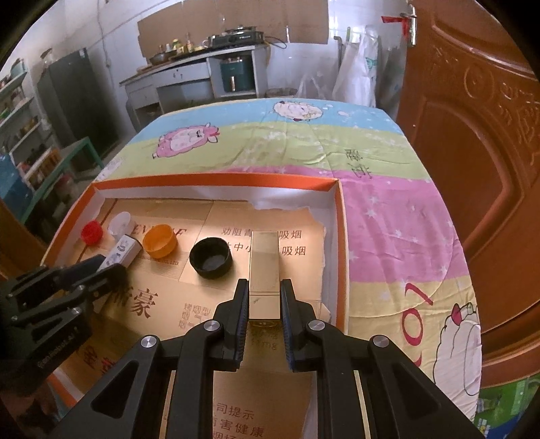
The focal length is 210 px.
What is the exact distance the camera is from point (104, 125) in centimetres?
173.3

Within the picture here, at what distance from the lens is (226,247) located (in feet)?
0.475

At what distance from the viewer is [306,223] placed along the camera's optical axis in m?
0.163

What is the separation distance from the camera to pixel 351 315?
4.88 inches

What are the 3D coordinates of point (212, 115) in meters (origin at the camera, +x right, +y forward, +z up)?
(-0.104, 0.351, 0.224)

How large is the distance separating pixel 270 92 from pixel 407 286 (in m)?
1.771

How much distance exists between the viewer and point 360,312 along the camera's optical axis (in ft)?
0.408

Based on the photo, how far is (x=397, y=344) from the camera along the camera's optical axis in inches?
4.15

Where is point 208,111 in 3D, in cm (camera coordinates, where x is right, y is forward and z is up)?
(-12.1, 37.4, 25.1)

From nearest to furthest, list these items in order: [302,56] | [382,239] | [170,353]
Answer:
[170,353]
[382,239]
[302,56]

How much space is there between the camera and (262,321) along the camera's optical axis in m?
0.107

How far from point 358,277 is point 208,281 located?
10.9 cm

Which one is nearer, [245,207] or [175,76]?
[245,207]

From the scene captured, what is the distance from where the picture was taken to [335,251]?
13.3 cm

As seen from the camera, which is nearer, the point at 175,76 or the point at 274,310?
the point at 274,310

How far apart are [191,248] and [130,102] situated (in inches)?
79.20

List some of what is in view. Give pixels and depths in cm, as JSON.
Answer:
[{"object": "plain gold box", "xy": [265, 270], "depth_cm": 12.2}]

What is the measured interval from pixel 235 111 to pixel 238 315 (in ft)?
1.231
